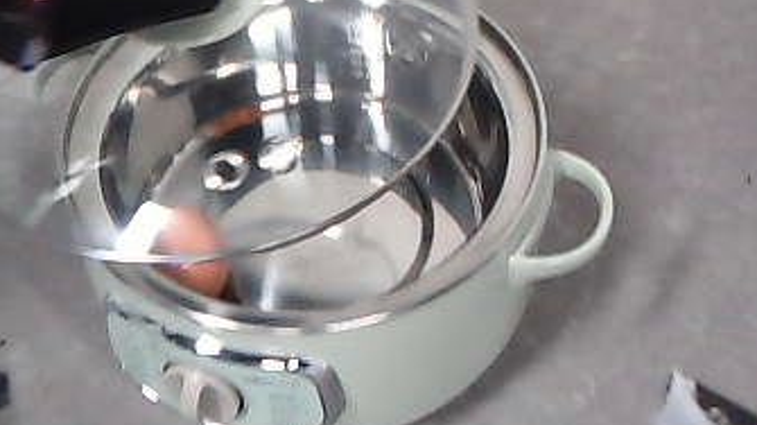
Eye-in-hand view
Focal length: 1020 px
Which direction, right or left, would a robot push the pot near (437, 319) to get it to the reddish-brown egg near (195, 258)? Answer in JSON.
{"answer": "left"}
On the image's horizontal axis, does the pot near (437, 319) fall left or right of the lid near (281, 25)? Answer in JSON.
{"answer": "right"}
Tell me whether the lid near (281, 25) needs to go down or up in the image to reach the reddish-brown egg near (195, 258). Answer in JSON.
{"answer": "down"}
If the robot picked up the lid near (281, 25), which way would it have to carry it in the image to reach the pot near (437, 319), down or up? Answer in JSON.
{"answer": "down"}
